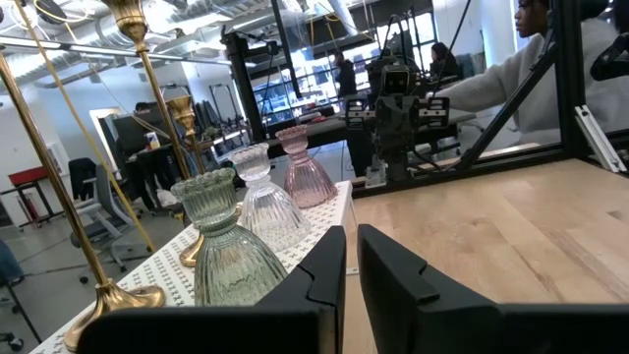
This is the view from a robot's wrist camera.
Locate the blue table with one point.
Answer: Not in view
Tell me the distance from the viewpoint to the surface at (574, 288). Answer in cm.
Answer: Roughly 33.1 centimeters
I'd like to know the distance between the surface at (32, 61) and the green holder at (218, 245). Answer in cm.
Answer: Roughly 634.3 centimeters
